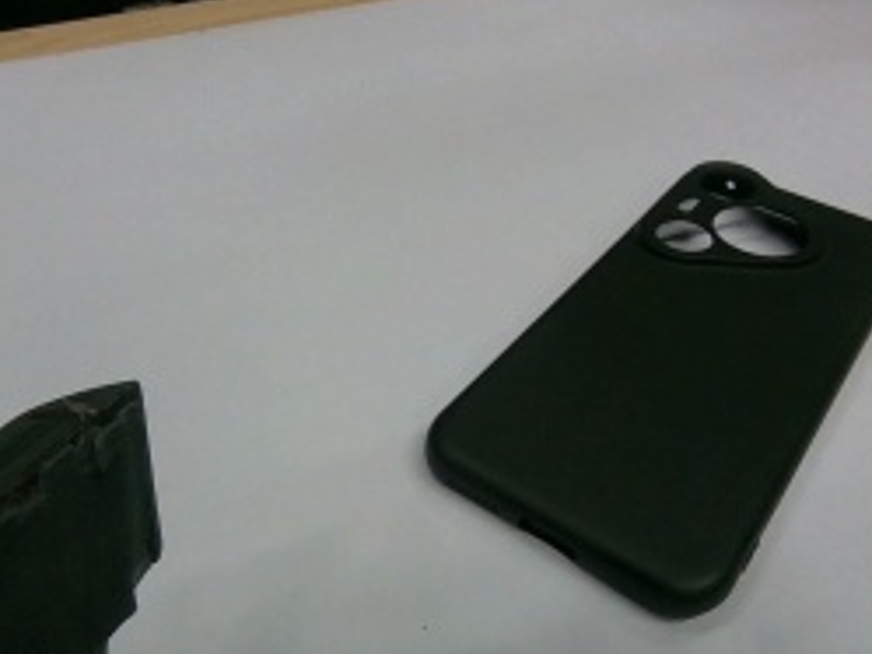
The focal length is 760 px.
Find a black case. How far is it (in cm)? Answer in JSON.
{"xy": [670, 389], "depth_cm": 19.4}
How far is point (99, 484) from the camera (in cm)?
7.6
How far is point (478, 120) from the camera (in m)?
0.312
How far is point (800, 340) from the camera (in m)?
0.207
